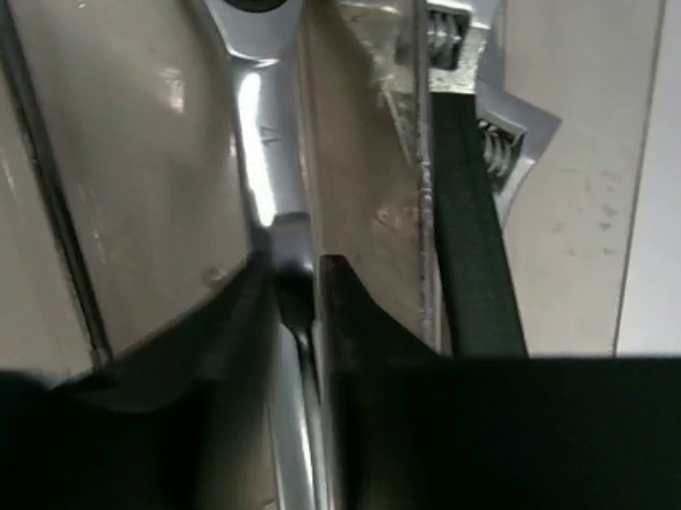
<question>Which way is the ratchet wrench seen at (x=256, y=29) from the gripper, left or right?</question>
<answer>Left.</answer>
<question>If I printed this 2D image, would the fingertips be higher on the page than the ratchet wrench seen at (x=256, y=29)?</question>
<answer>No.</answer>
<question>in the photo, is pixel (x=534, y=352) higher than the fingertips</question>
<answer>No.</answer>
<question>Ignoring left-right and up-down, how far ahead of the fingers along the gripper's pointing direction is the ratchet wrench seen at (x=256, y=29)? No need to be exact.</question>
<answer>Approx. 5 cm.</answer>
